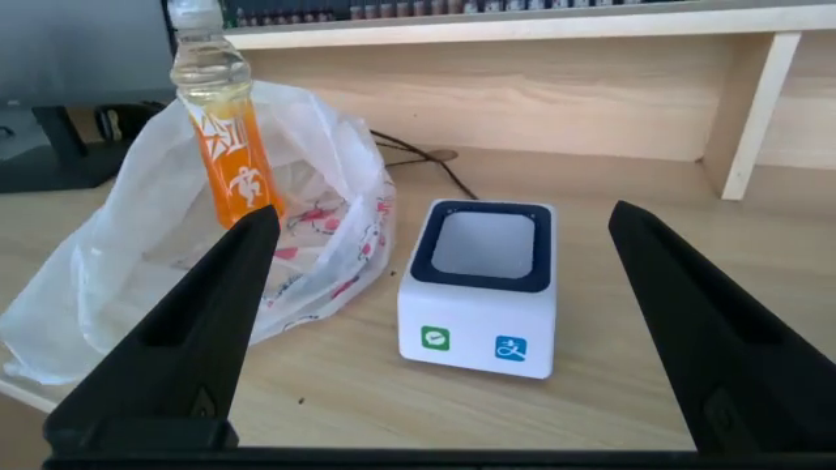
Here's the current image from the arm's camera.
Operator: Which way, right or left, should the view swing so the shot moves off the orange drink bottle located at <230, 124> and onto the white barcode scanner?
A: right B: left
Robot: A
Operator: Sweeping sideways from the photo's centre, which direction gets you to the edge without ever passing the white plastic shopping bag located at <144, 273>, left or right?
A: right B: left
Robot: A
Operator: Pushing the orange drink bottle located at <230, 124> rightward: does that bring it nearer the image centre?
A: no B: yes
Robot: B
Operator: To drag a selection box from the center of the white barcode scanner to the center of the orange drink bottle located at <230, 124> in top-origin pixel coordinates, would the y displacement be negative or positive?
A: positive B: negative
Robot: B
